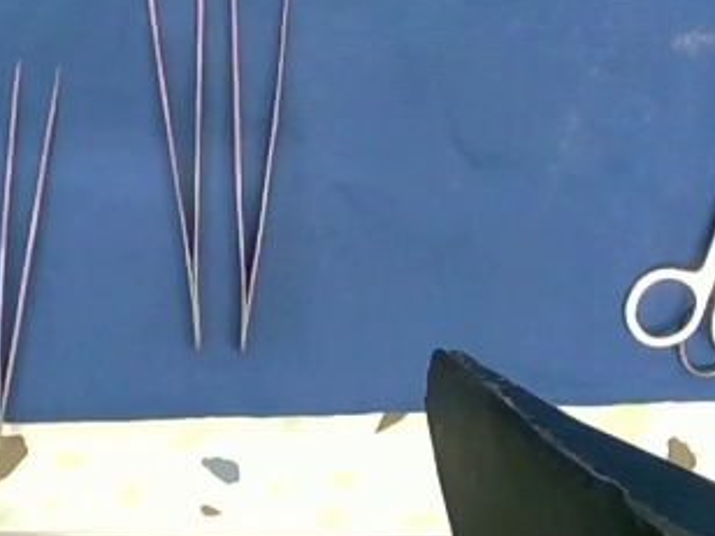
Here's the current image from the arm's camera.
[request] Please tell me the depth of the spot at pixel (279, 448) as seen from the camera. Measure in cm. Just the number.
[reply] 33.3
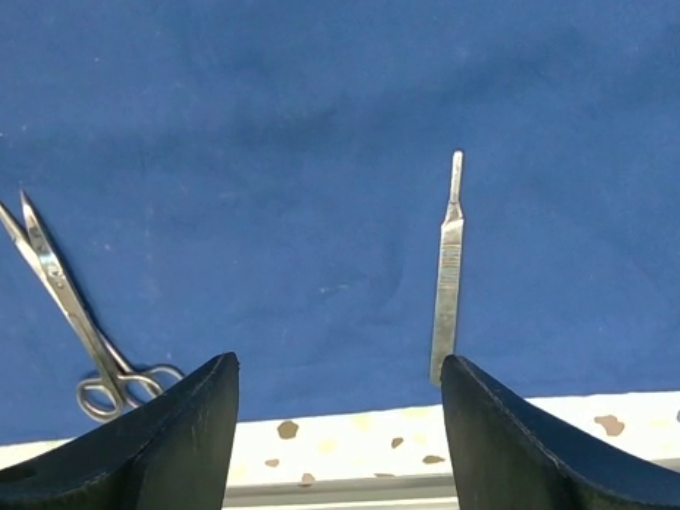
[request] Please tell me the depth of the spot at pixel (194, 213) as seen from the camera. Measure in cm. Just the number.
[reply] 26.3
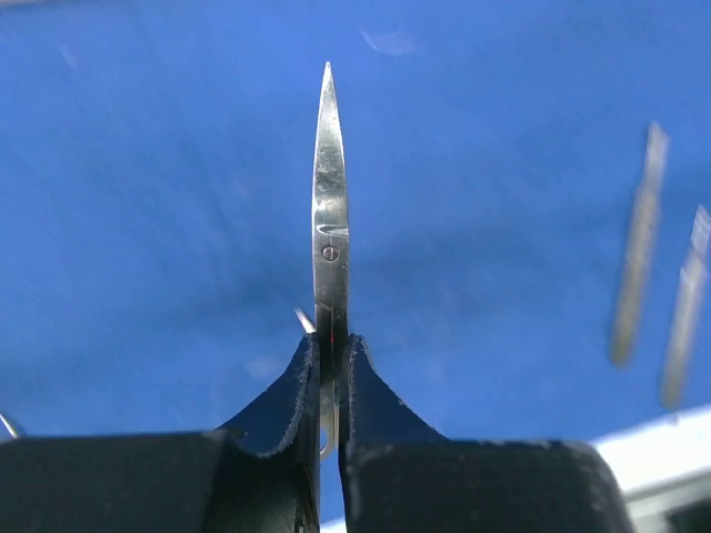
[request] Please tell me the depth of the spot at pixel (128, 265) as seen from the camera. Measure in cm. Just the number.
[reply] 19.5
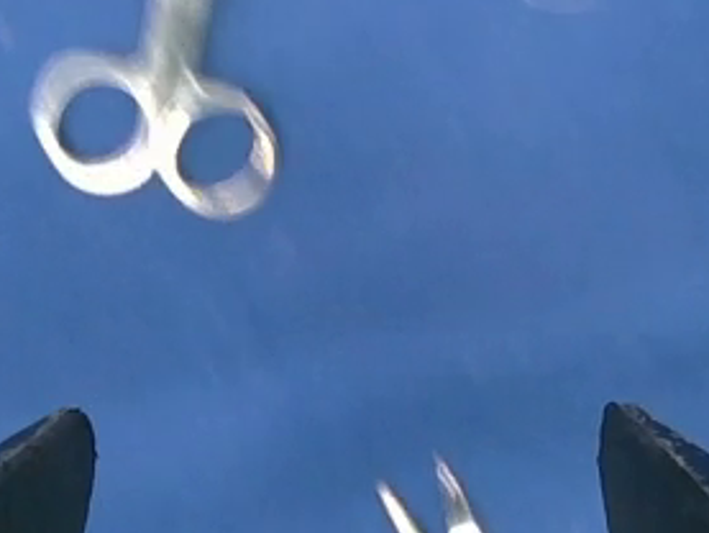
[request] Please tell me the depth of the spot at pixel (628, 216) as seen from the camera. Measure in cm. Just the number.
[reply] 23.4
